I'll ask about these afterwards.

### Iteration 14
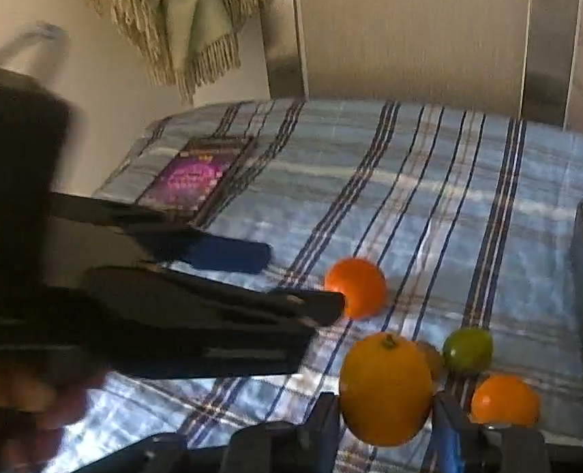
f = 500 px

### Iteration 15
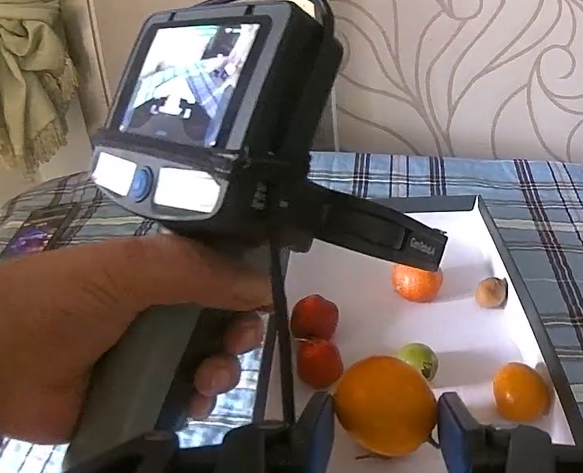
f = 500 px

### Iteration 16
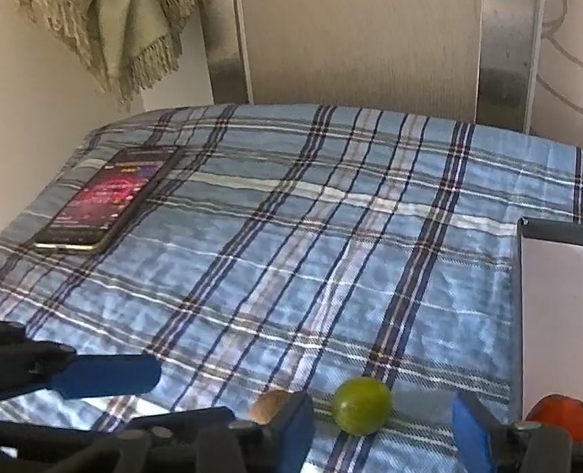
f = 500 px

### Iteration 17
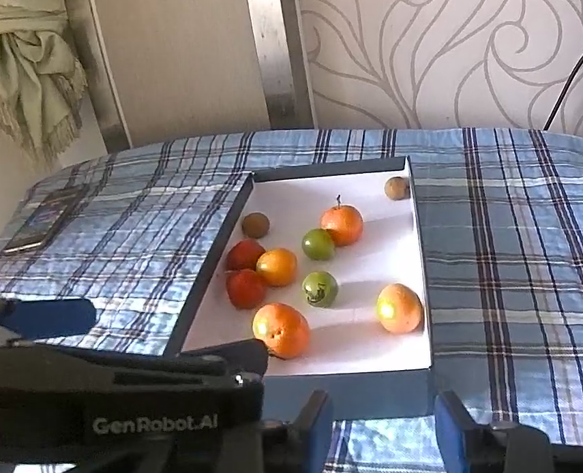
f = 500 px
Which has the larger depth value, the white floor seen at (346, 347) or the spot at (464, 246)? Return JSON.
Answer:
{"estimate": "spot at (464, 246)"}
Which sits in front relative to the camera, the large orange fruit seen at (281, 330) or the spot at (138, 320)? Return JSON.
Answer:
{"estimate": "large orange fruit seen at (281, 330)"}
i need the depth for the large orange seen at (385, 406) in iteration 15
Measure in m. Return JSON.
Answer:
{"estimate_m": 0.125}
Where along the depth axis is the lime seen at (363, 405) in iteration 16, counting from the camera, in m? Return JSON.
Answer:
{"estimate_m": 0.209}
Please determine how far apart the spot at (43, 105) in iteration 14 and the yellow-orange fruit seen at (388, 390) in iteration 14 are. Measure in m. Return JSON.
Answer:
{"estimate_m": 0.118}
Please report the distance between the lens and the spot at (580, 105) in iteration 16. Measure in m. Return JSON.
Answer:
{"estimate_m": 0.481}
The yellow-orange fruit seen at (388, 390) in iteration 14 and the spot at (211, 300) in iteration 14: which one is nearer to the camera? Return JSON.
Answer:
{"estimate": "yellow-orange fruit seen at (388, 390) in iteration 14"}
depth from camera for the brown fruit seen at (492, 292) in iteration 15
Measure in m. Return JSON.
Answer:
{"estimate_m": 0.347}
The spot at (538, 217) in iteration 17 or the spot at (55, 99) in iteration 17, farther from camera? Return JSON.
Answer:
{"estimate": "spot at (55, 99) in iteration 17"}
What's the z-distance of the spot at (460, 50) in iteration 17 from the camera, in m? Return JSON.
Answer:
{"estimate_m": 0.683}
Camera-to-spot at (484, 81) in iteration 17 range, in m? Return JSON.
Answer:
{"estimate_m": 0.697}
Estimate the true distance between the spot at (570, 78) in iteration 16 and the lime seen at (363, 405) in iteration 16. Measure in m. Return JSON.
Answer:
{"estimate_m": 0.449}
